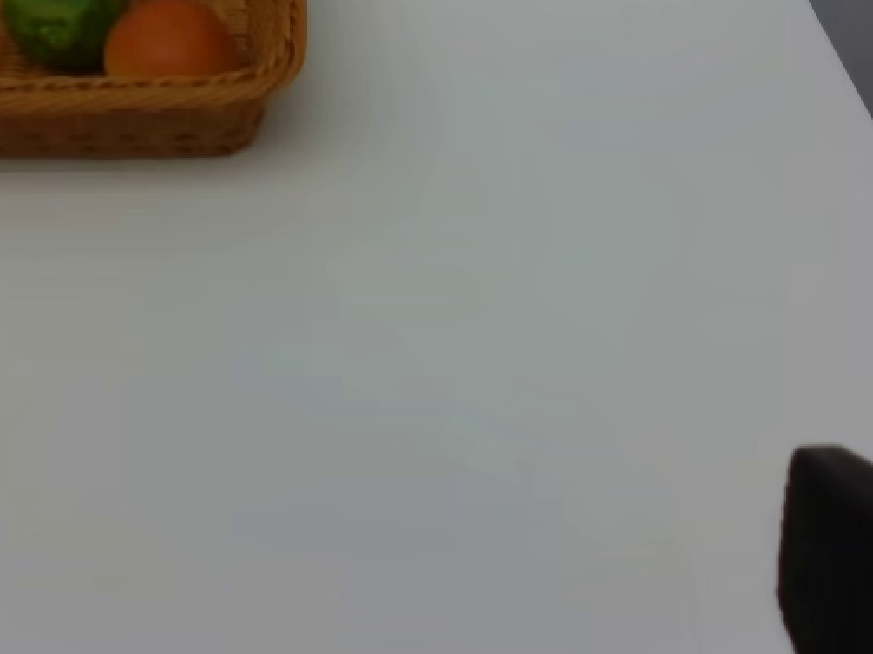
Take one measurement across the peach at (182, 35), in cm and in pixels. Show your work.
Real size: about 6.3 cm
Endpoints: (110, 35), (231, 35)
Size in the image = 231 - 110 = 121 px
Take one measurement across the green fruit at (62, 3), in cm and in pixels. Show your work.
Real size: about 6.4 cm
Endpoints: (2, 3), (127, 3)
Size in the image = 127 - 2 = 125 px
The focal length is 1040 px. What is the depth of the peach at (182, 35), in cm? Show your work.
Depth = focal length * real size / size in the image = 1040 * 6.3 / 121 = 54.1 cm
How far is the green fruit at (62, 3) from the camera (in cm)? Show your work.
Depth = focal length * real size / size in the image = 1040 * 6.4 / 125 = 53.2 cm
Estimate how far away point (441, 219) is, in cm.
52.7
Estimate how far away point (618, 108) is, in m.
0.588
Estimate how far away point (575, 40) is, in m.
0.632
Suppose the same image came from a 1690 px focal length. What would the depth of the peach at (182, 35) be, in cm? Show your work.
Depth = focal length * real size / size in the image = 1690 * 6.3 / 121 = 88.0 cm
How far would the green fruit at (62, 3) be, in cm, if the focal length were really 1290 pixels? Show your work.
Depth = focal length * real size / size in the image = 1290 * 6.4 / 125 = 66.0 cm
